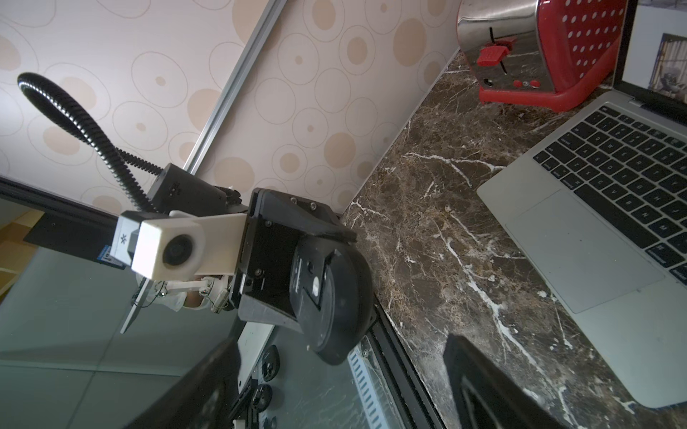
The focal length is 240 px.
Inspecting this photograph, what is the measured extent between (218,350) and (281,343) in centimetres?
74.1

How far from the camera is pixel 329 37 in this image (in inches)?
23.60

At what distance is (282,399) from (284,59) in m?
0.811

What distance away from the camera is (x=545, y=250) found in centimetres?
32.6

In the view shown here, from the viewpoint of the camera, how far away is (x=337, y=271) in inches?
4.86

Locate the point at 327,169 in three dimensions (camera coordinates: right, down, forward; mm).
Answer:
(-46, -127, 755)

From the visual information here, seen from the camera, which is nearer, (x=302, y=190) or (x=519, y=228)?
(x=519, y=228)

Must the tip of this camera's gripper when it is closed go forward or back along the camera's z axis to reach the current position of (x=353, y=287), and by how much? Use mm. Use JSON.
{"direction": "forward", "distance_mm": 22}

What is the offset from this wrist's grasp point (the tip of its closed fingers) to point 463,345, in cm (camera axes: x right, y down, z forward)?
(4.2, -0.7, -1.1)

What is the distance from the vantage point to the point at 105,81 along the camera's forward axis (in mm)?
504

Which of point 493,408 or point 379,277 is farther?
point 379,277

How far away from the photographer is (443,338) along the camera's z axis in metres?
0.390

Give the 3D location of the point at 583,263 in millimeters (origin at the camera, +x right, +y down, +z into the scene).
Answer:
(294, 58, 292)

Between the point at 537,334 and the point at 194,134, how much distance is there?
0.757 metres

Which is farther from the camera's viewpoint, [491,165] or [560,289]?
[491,165]

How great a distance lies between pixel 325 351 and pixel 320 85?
0.649m

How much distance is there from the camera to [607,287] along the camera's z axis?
0.270 meters

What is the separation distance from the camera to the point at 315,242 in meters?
0.157

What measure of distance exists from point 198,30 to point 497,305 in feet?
2.449

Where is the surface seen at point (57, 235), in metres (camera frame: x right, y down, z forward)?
(-0.802, 0.060, 0.674)

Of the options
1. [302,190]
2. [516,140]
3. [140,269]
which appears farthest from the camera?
[302,190]

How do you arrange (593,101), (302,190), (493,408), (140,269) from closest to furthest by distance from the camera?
(493,408), (140,269), (593,101), (302,190)

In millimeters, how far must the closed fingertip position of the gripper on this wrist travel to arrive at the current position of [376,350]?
435

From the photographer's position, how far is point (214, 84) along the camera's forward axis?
56.6 centimetres

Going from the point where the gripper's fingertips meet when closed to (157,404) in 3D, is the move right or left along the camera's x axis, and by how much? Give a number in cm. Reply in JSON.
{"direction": "left", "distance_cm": 4.9}

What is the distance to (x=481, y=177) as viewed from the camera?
0.448 metres

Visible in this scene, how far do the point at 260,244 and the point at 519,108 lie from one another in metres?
0.507
